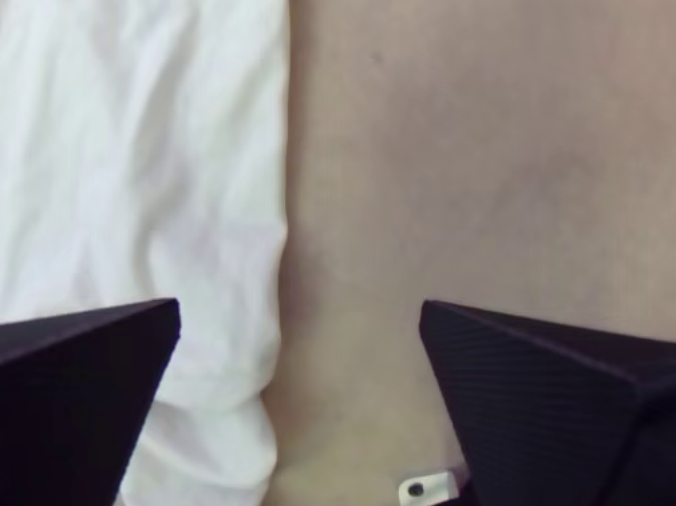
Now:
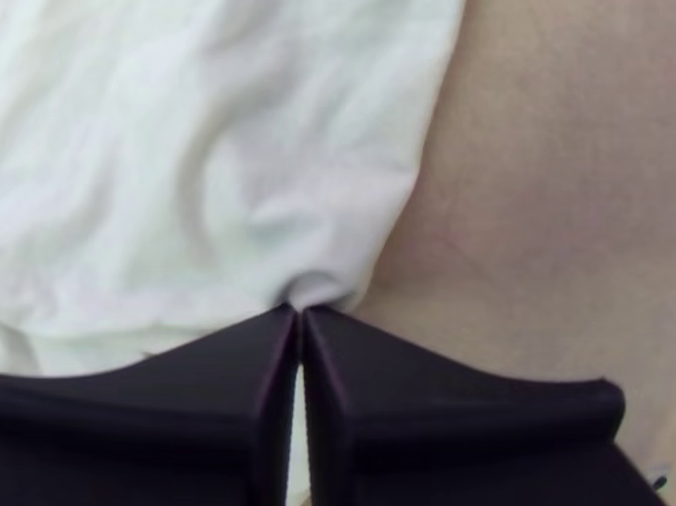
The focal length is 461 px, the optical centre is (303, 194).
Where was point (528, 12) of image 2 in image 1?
[342, 93]
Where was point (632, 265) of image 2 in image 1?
[488, 259]
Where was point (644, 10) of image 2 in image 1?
[445, 55]
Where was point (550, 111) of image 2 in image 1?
[376, 161]
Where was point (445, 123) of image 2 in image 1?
[297, 190]
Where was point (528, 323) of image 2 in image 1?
[407, 320]
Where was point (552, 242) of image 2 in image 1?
[406, 257]
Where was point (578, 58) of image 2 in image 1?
[391, 114]
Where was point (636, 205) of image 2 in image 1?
[475, 211]
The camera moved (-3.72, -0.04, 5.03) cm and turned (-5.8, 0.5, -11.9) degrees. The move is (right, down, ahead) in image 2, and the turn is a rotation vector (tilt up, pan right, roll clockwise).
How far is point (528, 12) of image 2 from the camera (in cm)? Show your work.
In image 1: (342, 93)
Lens distortion: too large to triangulate
Depth: about 10.1 cm
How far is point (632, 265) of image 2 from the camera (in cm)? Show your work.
In image 1: (488, 259)
Lens distortion: too large to triangulate
Depth: about 11.2 cm
